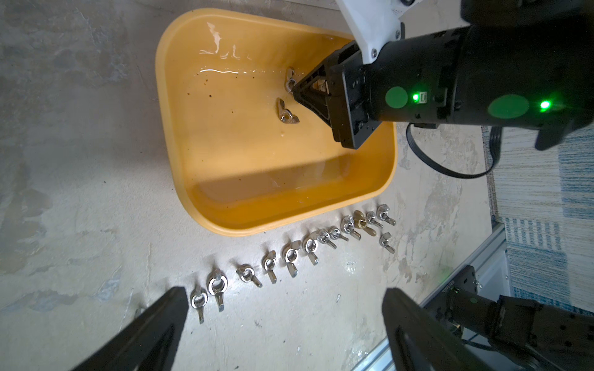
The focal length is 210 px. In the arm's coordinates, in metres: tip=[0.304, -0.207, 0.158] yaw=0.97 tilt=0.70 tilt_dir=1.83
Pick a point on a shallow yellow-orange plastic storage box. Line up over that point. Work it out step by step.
Shallow yellow-orange plastic storage box: at (263, 173)
Going straight down, the gripper lands at: (222, 237)
Error right in the picture ≈ 0.043 m
Error up in the picture ≈ 0.065 m
Picture right, in the arm's axes = (cos(yaw), sin(yaw)) = (cos(0.97), sin(0.97)) = (0.565, 0.825)
Picture up, in the arm's axes = (-sin(yaw), cos(yaw)) = (-0.825, 0.565)
Move = error right × picture right + error up × picture up = 0.043 × (0.565, 0.825) + 0.065 × (-0.825, 0.565) = (-0.029, 0.072) m
New position = tip + move = (0.304, -0.207) + (-0.029, 0.072) = (0.275, -0.135) m
Distance to move = √((-0.029)² + 0.072²) = 0.078 m
Lined up already (within 0.02 m)? 0.078 ≥ 0.02, so no
